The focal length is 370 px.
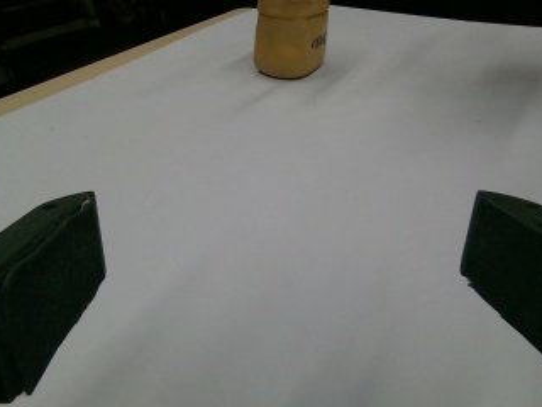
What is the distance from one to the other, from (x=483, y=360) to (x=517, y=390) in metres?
0.015

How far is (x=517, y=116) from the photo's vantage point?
0.318 meters

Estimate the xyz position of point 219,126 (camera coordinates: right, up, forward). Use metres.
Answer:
(-0.045, 0.066, 0.316)

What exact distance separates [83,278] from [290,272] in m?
0.129

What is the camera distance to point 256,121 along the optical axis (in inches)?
12.58

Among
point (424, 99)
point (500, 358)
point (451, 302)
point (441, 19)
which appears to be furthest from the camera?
point (441, 19)

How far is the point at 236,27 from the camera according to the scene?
521 millimetres

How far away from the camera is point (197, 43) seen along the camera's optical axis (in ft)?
1.564

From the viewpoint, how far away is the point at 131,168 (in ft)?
0.887

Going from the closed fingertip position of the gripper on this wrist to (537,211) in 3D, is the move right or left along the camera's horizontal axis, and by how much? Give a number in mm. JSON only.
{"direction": "right", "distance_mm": 53}

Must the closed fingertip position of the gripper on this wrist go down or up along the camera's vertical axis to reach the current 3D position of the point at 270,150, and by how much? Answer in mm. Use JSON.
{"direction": "up", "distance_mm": 43}

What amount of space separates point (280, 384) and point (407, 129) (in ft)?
0.756

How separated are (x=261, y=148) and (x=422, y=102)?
0.533 ft

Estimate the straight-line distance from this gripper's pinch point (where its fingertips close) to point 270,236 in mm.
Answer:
106

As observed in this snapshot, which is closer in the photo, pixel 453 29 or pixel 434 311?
pixel 434 311

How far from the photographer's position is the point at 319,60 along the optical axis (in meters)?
0.388

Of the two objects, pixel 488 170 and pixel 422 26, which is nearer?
pixel 488 170

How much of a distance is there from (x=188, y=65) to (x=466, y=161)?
0.309m

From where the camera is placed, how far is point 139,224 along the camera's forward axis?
8.85 inches

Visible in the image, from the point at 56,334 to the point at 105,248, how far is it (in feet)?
0.491

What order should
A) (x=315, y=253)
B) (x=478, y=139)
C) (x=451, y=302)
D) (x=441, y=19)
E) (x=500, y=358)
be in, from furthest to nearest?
(x=441, y=19), (x=478, y=139), (x=315, y=253), (x=451, y=302), (x=500, y=358)

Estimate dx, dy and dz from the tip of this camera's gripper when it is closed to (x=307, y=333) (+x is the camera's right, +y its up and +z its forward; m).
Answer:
(0.011, -0.058, 0.058)

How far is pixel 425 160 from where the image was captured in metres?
0.272

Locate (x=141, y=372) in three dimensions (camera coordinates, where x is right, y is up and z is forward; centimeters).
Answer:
(-5.6, -7.3, 15.6)

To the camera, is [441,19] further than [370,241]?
Yes

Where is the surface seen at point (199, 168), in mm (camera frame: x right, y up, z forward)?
(-53, 26, 269)

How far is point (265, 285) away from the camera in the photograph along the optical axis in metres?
0.190
